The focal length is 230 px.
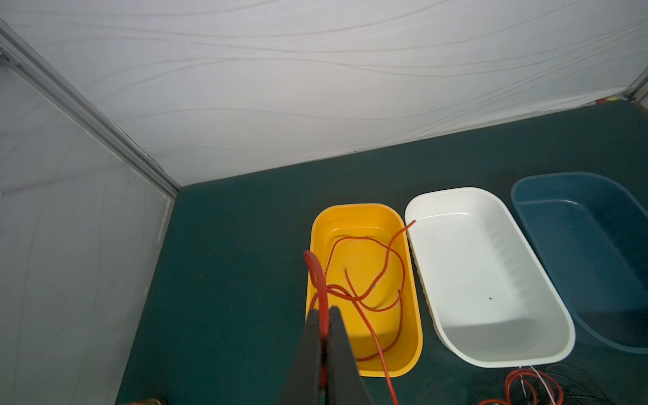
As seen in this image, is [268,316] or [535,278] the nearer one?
[535,278]

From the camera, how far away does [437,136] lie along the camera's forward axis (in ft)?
1.871

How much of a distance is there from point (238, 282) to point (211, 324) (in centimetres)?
7.9

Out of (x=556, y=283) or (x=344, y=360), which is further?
(x=556, y=283)

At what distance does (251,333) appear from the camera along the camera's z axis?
0.406m

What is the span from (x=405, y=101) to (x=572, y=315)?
0.425m

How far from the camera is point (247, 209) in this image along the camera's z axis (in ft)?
1.833

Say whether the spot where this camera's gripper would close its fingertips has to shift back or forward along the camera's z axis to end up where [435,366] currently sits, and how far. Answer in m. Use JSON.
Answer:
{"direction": "forward", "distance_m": 0.242}

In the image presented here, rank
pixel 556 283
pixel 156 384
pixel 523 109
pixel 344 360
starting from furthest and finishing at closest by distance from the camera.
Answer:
pixel 523 109
pixel 156 384
pixel 556 283
pixel 344 360

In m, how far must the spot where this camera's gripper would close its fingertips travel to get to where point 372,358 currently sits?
0.325

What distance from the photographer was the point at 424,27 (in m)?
0.395

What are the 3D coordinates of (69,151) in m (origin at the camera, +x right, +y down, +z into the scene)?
(-0.462, -0.076, 0.417)

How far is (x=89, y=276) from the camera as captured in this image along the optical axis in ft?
1.354

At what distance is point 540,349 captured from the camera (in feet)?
0.962

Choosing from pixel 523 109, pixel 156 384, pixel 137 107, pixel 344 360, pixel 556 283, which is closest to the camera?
pixel 344 360

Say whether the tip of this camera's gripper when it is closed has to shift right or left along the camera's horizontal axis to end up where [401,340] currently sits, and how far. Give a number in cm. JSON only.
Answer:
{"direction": "right", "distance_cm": 12.8}

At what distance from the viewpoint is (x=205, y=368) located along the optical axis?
1.284 feet

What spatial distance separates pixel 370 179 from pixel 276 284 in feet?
0.986

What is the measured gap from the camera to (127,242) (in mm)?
493

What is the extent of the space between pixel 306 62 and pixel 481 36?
32.5cm

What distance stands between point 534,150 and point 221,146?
71.7 cm

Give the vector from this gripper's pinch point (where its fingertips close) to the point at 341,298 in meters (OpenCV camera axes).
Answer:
(0.038, 0.122, 0.311)

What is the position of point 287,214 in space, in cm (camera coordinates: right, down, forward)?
(-7.5, 4.2, 52.9)

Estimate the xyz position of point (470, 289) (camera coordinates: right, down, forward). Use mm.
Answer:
(250, 146, 377)

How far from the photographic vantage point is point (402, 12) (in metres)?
0.375

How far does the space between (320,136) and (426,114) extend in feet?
0.851

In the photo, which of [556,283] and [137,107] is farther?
[137,107]
